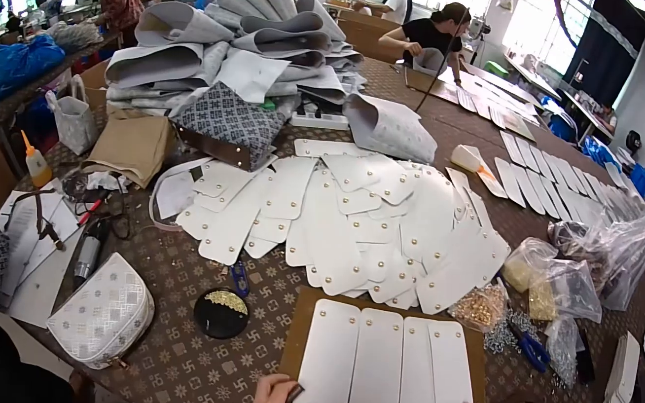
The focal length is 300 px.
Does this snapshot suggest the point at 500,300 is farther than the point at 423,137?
No

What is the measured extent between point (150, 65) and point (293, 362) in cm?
89.1

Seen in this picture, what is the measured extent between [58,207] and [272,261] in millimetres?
576

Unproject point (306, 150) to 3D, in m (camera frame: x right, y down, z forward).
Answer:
(-0.045, -0.146, 0.857)

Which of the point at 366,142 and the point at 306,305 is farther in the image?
the point at 366,142

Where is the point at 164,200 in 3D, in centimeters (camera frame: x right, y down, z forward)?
(-36.8, -0.8, 64.2)

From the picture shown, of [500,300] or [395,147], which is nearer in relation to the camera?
[500,300]

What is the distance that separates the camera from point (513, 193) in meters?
0.922

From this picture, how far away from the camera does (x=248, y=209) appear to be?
0.639 metres

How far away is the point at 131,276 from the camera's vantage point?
424mm

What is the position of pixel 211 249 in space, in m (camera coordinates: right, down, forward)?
(-0.222, 0.095, 0.574)

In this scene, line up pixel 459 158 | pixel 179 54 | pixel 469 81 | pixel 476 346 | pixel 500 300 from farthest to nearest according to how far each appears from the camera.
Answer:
pixel 469 81, pixel 459 158, pixel 179 54, pixel 500 300, pixel 476 346

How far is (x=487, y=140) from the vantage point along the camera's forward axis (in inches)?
45.75

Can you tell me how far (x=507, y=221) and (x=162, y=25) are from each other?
1.414 metres

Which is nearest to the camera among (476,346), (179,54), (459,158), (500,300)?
(476,346)

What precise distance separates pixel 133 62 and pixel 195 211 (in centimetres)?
57.6

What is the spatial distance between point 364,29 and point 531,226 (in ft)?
5.970

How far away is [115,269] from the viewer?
0.423 meters

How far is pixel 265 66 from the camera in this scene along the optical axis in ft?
2.678

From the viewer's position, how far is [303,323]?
0.497m

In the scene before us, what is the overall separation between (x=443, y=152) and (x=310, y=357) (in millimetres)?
846

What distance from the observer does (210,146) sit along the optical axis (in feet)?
2.479

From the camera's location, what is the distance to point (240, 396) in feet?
1.291
